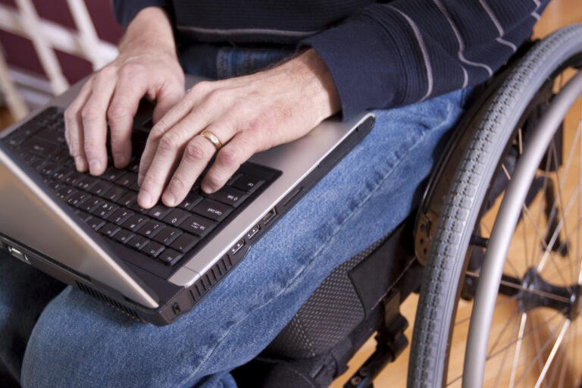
distance camera the laptop vent grille at x=110, y=301
(in cm)
62.9
